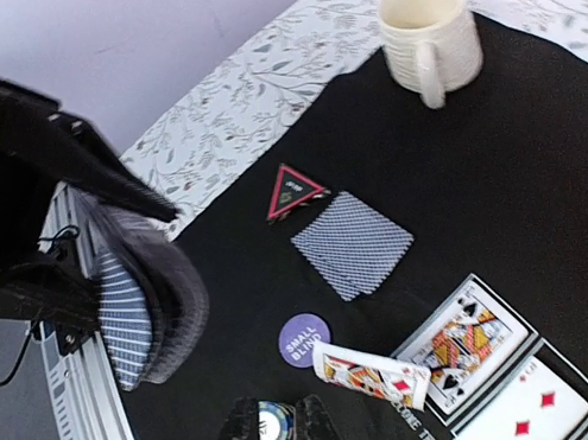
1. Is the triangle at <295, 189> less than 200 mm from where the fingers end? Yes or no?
no
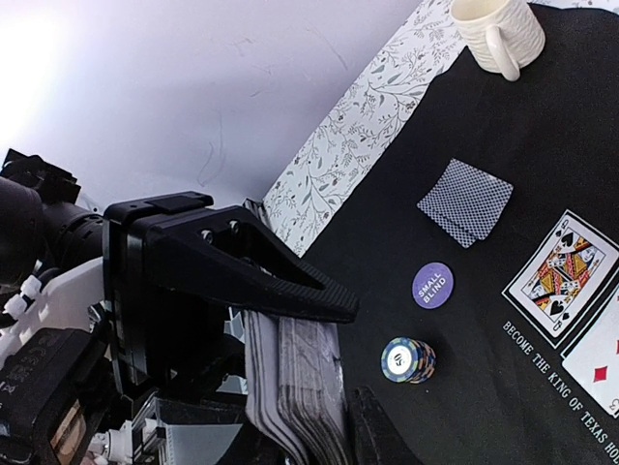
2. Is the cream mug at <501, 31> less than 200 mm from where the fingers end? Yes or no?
no
